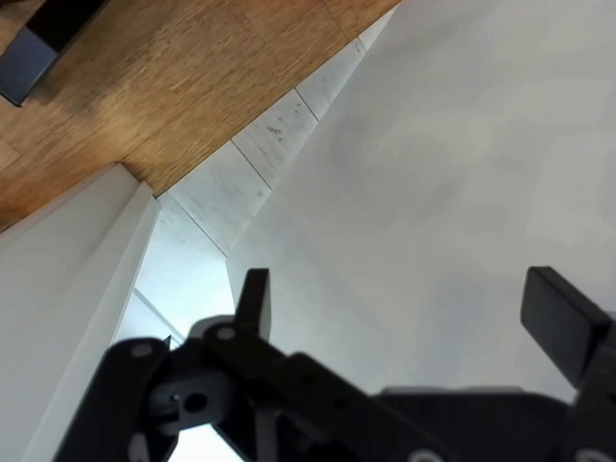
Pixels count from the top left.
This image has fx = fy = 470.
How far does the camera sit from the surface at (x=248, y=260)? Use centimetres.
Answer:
Relative to the camera, the surface at (x=248, y=260) sits at a depth of 107.3 centimetres.
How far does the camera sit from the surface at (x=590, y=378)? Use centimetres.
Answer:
Relative to the camera, the surface at (x=590, y=378) sits at a depth of 9.0 centimetres.
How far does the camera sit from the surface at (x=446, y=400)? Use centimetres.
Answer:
Relative to the camera, the surface at (x=446, y=400) sits at a depth of 9.3 centimetres.
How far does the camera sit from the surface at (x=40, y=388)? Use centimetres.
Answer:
Relative to the camera, the surface at (x=40, y=388) sits at a depth of 34.4 centimetres.
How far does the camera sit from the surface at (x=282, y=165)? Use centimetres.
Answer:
Relative to the camera, the surface at (x=282, y=165) sits at a depth of 123.0 centimetres.
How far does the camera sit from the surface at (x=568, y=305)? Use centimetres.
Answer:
Relative to the camera, the surface at (x=568, y=305) sits at a depth of 13.2 centimetres.
